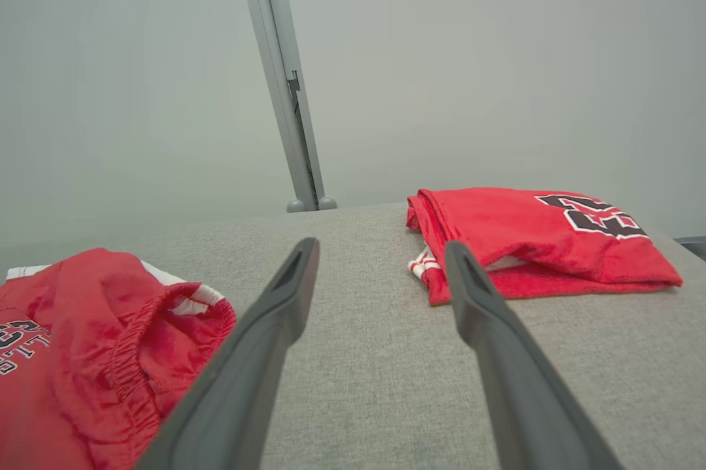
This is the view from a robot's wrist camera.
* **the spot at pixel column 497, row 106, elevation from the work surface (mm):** 47
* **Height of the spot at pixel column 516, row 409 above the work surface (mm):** 123
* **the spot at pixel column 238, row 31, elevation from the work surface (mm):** 193
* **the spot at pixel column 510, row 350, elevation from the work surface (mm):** 124
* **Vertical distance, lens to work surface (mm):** 186
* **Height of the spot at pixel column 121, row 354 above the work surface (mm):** 28
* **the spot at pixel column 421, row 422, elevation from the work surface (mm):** 0
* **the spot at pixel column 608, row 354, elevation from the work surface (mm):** 0
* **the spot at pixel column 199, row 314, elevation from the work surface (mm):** 19
